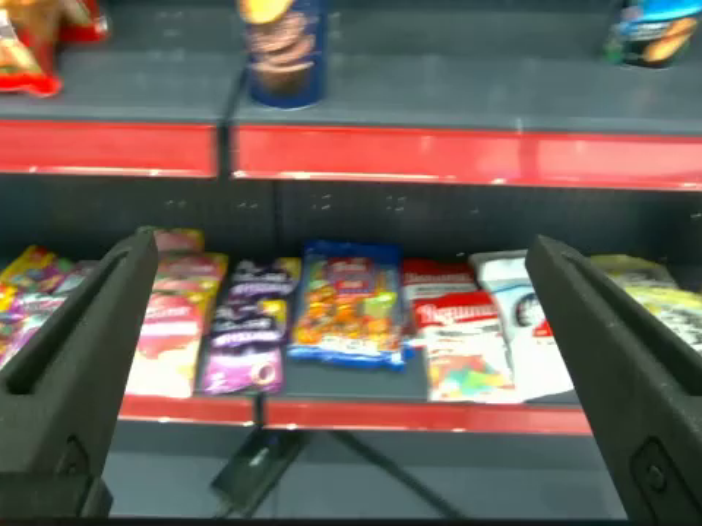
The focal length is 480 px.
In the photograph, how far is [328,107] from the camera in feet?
1.268

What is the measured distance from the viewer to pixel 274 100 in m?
0.378

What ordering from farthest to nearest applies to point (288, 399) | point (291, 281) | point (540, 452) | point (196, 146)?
1. point (540, 452)
2. point (291, 281)
3. point (288, 399)
4. point (196, 146)

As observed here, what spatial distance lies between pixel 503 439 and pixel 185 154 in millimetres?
943

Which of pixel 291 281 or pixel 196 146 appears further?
pixel 291 281

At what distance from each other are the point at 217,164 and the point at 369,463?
0.796m

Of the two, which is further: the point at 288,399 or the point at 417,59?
the point at 288,399

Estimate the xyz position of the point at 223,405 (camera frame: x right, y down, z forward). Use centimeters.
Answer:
(-17.6, 19.6, 64.2)

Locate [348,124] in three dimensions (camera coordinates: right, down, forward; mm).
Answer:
(-3, -105, 368)

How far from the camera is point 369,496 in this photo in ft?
3.109

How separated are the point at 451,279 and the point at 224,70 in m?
0.505

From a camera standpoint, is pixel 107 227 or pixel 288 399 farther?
pixel 107 227

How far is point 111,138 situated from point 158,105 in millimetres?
46

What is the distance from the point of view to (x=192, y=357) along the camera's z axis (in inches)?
25.98

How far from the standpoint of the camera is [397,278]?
0.784 meters

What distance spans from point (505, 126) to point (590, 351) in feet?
0.993

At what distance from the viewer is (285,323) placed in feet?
2.346

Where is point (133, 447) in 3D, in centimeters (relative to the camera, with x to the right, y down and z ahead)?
(-44.6, 38.0, 94.0)

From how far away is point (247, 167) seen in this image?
375 mm

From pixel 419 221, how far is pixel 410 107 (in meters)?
0.439

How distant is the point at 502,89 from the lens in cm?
42.8

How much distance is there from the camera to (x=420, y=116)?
38.2 cm

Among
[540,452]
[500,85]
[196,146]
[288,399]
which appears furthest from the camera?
[540,452]
